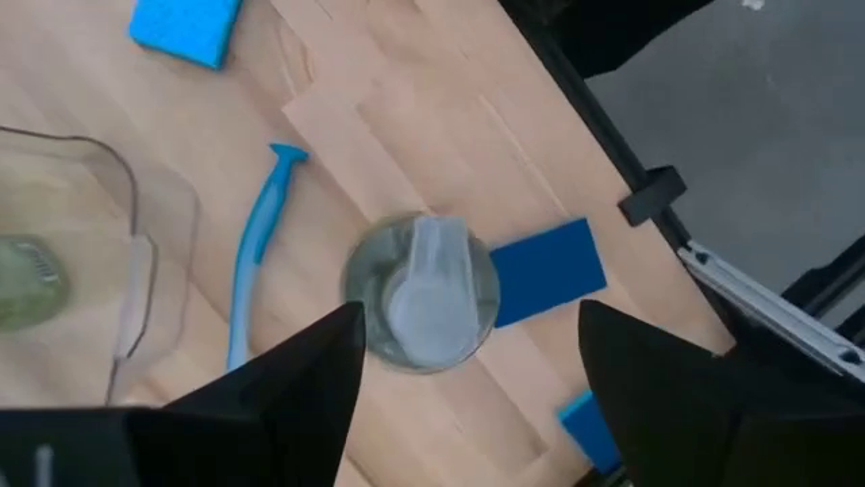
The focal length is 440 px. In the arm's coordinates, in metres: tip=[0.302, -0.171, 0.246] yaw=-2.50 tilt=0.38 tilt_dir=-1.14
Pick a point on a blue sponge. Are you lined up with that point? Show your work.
Blue sponge: at (548, 264)
Going straight down, the gripper lands at: (469, 317)
Offset right in the picture ≈ 0.102 m
Offset up in the picture ≈ 0.010 m
Picture right, in the arm's axes = (cos(yaw), sin(yaw)) = (cos(-2.50), sin(-2.50)) = (-0.801, -0.598)
Picture up, in the arm's axes = (-sin(yaw), cos(yaw)) = (0.598, -0.801)
Move = offset right × picture right + offset up × picture up = 0.102 × (-0.801, -0.598) + 0.010 × (0.598, -0.801) = (-0.076, -0.069) m
New position = tip + move = (0.302, -0.171) + (-0.076, -0.069) = (0.226, -0.240) m
Distance to move = √((-0.076)² + (-0.069)²) = 0.103 m
Lined up (within 0.02 m)? 0.103 ≥ 0.02, so no
